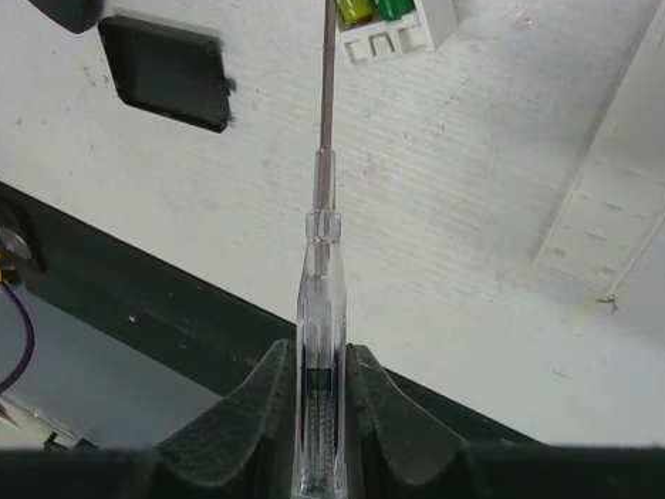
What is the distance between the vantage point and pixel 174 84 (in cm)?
23.6

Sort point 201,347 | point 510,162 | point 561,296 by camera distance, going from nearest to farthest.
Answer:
point 510,162, point 561,296, point 201,347

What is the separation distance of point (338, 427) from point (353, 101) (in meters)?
0.122

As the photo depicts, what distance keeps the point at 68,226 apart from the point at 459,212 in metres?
0.280

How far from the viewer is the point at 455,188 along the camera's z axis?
0.206 meters

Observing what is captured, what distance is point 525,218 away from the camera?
0.200 metres

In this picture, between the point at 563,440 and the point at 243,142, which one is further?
the point at 563,440

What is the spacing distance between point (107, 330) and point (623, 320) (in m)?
0.390

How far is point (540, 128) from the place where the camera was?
0.580 ft

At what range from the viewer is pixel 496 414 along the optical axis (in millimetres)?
282

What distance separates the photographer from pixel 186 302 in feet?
1.197

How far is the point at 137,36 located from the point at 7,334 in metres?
0.526

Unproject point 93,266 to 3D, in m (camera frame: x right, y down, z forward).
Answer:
(-0.170, 0.012, 0.396)

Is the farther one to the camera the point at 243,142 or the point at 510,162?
the point at 243,142

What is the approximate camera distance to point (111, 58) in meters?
0.242

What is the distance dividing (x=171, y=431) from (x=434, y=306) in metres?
0.405

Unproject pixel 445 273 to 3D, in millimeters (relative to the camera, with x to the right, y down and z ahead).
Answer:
(48, 10, 236)

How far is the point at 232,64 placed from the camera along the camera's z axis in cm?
22.0

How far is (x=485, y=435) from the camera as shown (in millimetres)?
299

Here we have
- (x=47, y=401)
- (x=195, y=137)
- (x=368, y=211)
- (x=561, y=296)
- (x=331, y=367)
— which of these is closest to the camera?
(x=331, y=367)

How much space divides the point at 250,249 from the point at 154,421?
0.356 m

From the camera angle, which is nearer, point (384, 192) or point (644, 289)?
point (644, 289)

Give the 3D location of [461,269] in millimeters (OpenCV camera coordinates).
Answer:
(53, 8, 231)
